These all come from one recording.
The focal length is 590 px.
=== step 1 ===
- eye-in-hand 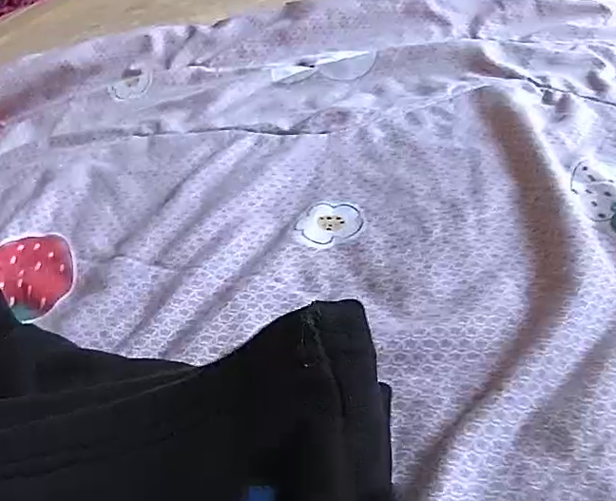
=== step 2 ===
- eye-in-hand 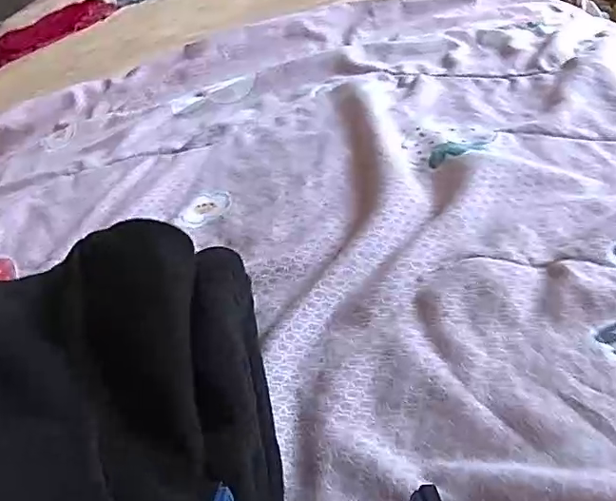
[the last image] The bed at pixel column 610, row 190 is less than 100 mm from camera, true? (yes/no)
no
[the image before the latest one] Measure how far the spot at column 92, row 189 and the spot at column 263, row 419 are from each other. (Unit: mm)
~223 mm
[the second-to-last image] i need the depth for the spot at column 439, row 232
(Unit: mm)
~234 mm
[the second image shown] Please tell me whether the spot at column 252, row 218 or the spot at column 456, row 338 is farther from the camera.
the spot at column 252, row 218
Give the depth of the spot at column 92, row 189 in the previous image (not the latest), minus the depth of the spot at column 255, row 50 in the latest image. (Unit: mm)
-219 mm
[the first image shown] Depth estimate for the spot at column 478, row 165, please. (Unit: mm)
~272 mm
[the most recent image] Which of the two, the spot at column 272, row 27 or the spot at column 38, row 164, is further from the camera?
the spot at column 272, row 27
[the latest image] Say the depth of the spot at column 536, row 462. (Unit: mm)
~139 mm
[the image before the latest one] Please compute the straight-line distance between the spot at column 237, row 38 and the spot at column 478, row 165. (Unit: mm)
~278 mm
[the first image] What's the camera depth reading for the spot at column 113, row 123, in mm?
~391 mm
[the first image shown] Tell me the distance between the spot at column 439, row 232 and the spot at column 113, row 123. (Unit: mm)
~260 mm
